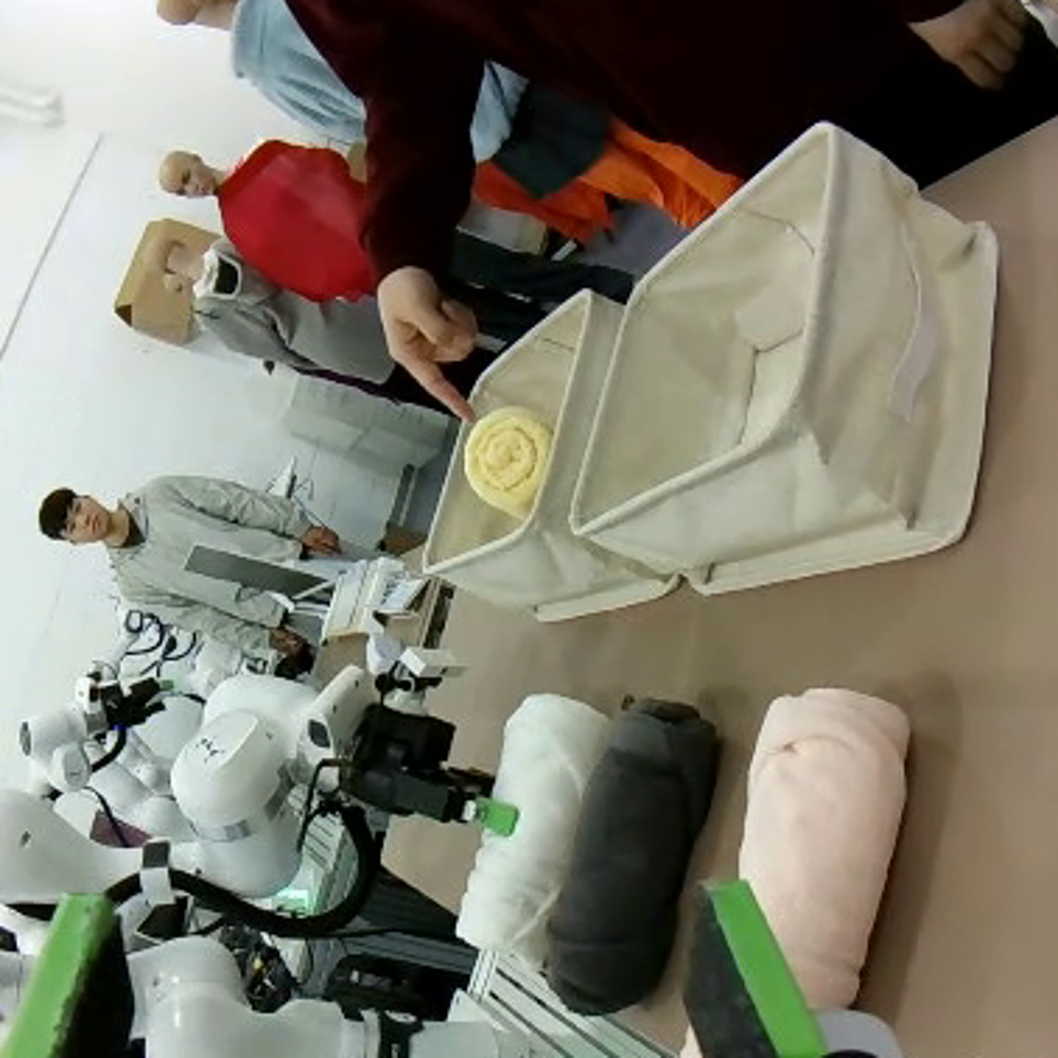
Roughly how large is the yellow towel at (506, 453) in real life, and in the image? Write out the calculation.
True size ≈ 8.0 cm
Endpoints: (487, 503), (525, 409)
Apparent size = √((525 − 487)² + (503 − 409)²) = 101 px
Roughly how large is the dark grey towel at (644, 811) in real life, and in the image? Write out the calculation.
True size ≈ 20.8 cm
Endpoints: (588, 1011), (675, 704)
Apparent size = √((675 − 588)² + (1011 − 704)²) = 319 px
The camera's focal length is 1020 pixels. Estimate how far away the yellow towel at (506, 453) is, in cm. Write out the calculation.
Depth = focal length × true size ÷ apparent size = 1020 × 8.0 ÷ 101 = 80.8 cm
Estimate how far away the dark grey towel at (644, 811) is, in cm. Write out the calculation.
Depth = focal length × true size ÷ apparent size = 1020 × 20.8 ÷ 319 = 66.5 cm
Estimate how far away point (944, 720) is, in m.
0.48
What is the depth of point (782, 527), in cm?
55.9
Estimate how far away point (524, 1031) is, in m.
1.06
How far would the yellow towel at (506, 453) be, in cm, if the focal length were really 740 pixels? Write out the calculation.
Depth = focal length × true size ÷ apparent size = 740 × 8.0 ÷ 101 = 58.6 cm
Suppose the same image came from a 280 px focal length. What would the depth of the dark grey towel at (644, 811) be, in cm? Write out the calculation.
Depth = focal length × true size ÷ apparent size = 280 × 20.8 ÷ 319 = 18.3 cm
